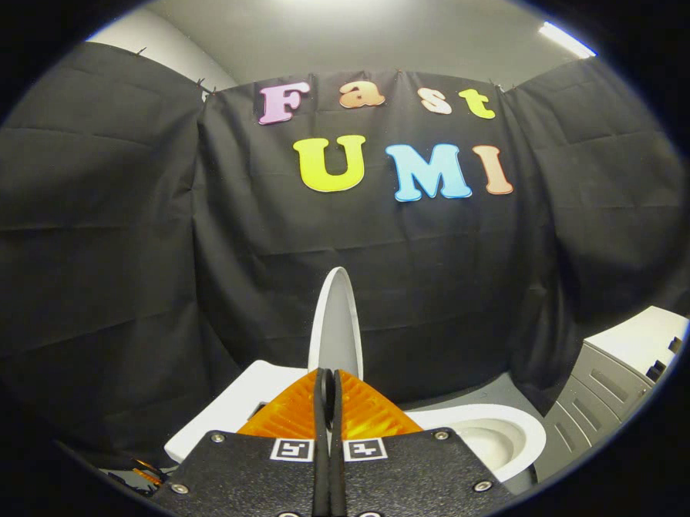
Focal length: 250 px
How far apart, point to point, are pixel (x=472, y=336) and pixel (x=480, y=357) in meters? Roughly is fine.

0.18 metres

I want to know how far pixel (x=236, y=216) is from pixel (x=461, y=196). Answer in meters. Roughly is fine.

1.00 metres

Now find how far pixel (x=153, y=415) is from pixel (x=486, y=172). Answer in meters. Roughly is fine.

1.89 metres

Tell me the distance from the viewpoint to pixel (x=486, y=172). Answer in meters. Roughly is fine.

1.06 metres

